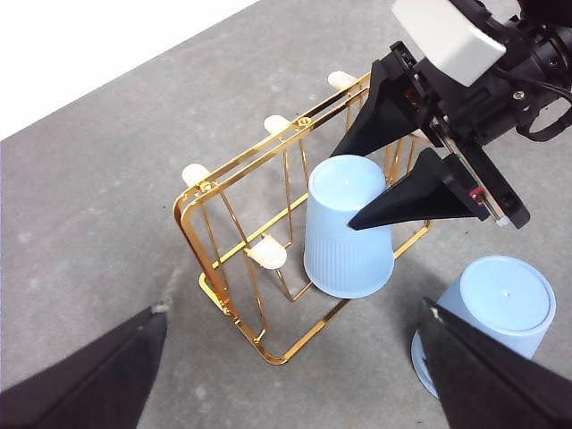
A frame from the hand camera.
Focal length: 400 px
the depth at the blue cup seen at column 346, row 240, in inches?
12 inches
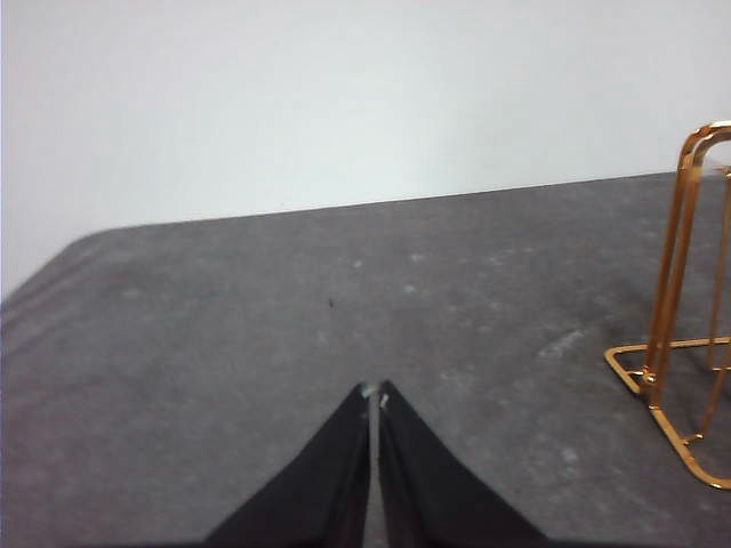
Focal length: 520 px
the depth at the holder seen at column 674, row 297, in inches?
12 inches
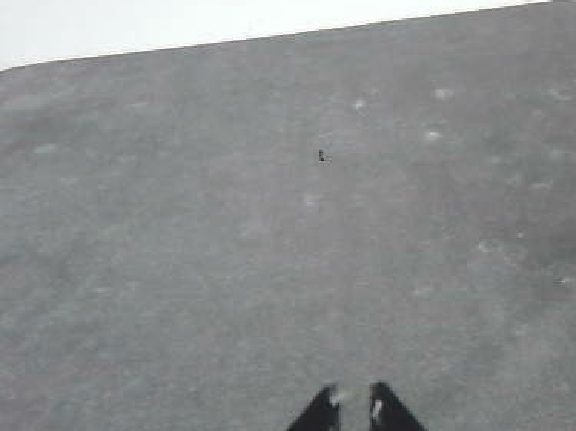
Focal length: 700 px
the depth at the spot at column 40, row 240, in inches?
17 inches
